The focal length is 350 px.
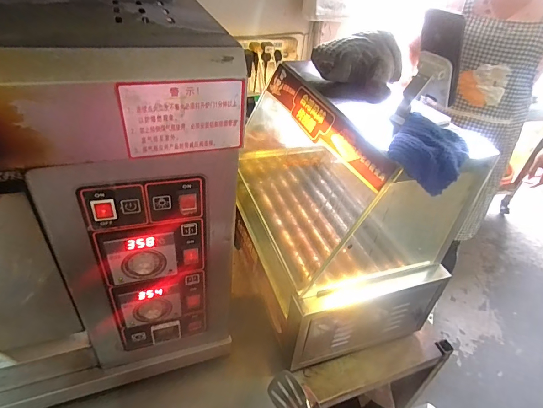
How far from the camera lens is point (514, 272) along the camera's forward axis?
2008 mm

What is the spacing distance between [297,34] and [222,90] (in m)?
1.024

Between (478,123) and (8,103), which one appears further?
(478,123)

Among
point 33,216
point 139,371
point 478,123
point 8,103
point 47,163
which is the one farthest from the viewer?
point 478,123

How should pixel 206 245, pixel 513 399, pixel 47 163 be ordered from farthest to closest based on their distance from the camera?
pixel 513 399 > pixel 206 245 > pixel 47 163

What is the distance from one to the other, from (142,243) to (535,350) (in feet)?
6.267

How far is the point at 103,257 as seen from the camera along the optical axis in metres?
0.478

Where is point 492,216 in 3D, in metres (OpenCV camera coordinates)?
(1.495, 0.082, 2.366)

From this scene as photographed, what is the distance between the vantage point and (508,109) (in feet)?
3.562

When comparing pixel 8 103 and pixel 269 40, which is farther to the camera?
pixel 269 40

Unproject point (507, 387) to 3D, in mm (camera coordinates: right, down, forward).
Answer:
(1007, 782, 1494)

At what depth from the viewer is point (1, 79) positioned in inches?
12.13

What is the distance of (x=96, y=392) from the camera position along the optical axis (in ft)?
2.198

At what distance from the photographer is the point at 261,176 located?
3.252ft

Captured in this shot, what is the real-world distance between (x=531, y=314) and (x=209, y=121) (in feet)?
6.821

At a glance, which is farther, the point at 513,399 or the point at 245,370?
the point at 513,399

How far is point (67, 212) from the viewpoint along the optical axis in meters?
0.424

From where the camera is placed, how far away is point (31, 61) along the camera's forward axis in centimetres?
31.1

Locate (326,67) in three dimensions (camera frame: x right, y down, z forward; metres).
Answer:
(0.115, -0.285, 0.733)

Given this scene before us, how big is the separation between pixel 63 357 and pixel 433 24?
0.827 meters

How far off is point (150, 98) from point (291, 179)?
668 mm

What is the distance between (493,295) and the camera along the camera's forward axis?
1878mm

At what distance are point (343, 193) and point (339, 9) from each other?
1.969 ft
